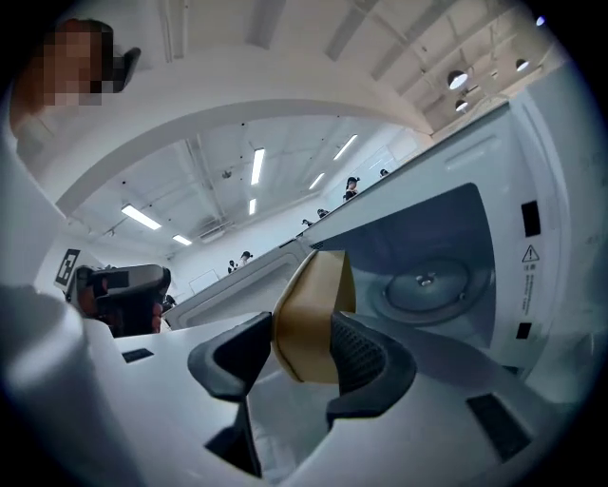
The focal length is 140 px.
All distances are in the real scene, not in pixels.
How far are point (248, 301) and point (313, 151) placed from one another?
512.5cm

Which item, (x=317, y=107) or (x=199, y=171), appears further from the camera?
(x=199, y=171)

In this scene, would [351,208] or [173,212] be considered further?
[173,212]

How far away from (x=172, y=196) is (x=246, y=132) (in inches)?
84.72

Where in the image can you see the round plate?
(425,281)

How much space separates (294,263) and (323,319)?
0.211 meters

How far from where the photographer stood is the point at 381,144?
375.7 cm

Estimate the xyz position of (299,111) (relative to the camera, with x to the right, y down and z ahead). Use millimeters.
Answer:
(-33, -1305, 1156)

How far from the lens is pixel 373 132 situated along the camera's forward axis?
12.388ft

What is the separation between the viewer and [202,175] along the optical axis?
2.660 metres

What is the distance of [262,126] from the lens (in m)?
2.481

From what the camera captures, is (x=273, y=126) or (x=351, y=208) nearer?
(x=351, y=208)

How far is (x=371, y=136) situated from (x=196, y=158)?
5.018 m

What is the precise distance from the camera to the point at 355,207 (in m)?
0.161

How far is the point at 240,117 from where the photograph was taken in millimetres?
910

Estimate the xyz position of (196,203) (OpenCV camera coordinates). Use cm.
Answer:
(-286.3, -103.5, 327.4)

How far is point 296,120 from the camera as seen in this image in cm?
273.9

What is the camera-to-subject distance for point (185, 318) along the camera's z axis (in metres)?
0.224
